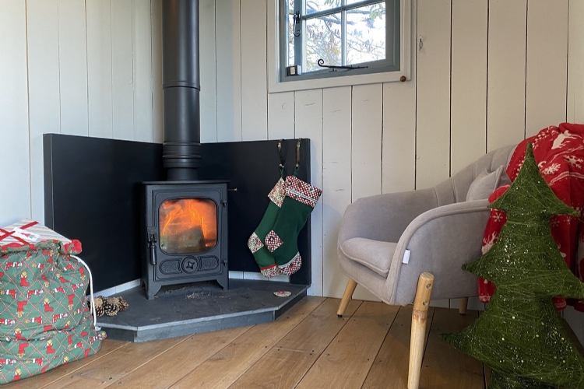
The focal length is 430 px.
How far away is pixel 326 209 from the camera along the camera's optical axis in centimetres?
259

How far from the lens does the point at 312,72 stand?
2703 millimetres

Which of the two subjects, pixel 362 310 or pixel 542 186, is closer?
pixel 542 186

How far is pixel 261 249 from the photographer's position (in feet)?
8.48

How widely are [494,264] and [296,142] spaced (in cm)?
150

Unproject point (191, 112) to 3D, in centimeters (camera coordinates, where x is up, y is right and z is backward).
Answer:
(45, -56, -239)

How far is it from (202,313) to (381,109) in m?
1.46

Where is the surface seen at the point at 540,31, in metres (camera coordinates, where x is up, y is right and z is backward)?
(0.80, 1.21, -2.12)

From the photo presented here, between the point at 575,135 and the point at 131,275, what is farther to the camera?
the point at 131,275

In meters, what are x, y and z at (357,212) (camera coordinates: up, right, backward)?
(-0.08, 0.31, -2.04)

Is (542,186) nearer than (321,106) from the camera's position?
Yes

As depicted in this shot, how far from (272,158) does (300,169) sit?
0.19 metres

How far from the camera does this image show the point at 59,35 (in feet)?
6.70

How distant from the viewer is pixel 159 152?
2.64 m

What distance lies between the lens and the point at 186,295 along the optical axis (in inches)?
90.9

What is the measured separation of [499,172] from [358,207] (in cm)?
62

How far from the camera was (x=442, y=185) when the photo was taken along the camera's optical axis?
7.11ft

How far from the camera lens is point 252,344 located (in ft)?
5.99

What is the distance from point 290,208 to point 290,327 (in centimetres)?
71

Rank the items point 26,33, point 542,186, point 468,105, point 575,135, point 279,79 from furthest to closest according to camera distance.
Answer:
point 279,79 > point 468,105 > point 26,33 > point 575,135 > point 542,186

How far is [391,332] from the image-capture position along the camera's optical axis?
77.7 inches

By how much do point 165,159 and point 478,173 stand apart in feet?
5.34

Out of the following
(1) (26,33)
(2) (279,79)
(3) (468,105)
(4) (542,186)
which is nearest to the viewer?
(4) (542,186)
